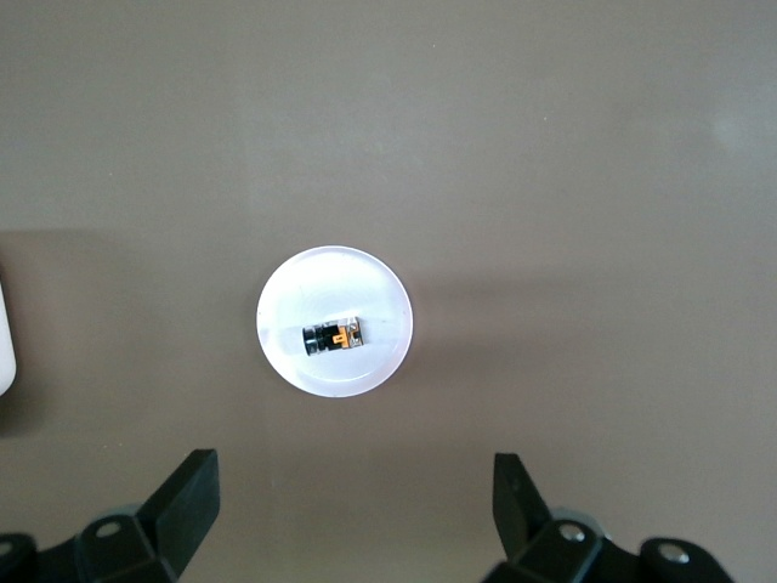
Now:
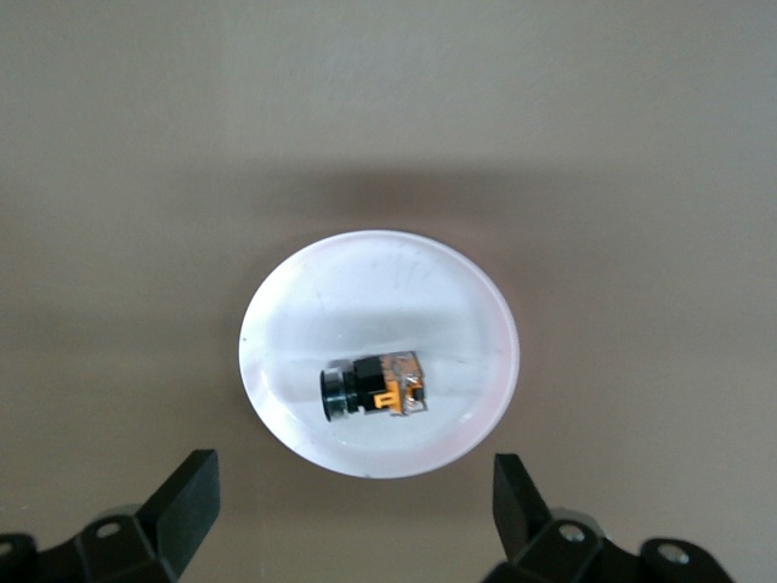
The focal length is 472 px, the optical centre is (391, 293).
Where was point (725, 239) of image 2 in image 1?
[518, 239]
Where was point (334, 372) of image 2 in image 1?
[310, 328]
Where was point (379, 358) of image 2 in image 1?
[336, 320]
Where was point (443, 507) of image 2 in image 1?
[386, 422]
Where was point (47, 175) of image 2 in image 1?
[154, 231]
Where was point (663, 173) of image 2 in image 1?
[477, 206]
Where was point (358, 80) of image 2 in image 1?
[314, 173]
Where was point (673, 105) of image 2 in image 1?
[474, 172]
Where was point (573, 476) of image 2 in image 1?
[464, 394]
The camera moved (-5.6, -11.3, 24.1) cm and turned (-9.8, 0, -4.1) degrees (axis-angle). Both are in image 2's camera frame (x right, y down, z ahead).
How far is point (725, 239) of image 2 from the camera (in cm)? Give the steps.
Match in image 1: (518, 239)
Lens distortion: small
Without the rotation = (518, 239) rotated by (9.8, 0, 4.1) degrees = (529, 165)
Shift in x = 529 - 725 = -196 px
Pixels from centre = 529 - 391 = 138 px
Depth = (focal length × move right - pixels from centre × move ahead) / shift = (472 × (-5.6) - 138 × 24.1) / (-196) = (-2643.2 - 3325.8) / (-196) = -5969 / (-196) = 30.5 cm
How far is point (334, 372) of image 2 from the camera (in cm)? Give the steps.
Match in image 1: (310, 328)
Lens distortion: small
Without the rotation = (310, 328) rotated by (9.8, 0, 4.1) degrees = (310, 241)
Shift in y = 241 - 372 = -131 px
Pixels from centre = 241 - 293 = -52 px
Depth = (focal length × move down - pixels from centre × move ahead) / shift = (472 × (-11.3) - (-52) × 24.1) / (-131) = (-5333.6 - (-1253.2)) / (-131) = -4080.4 / (-131) = 31.1 cm
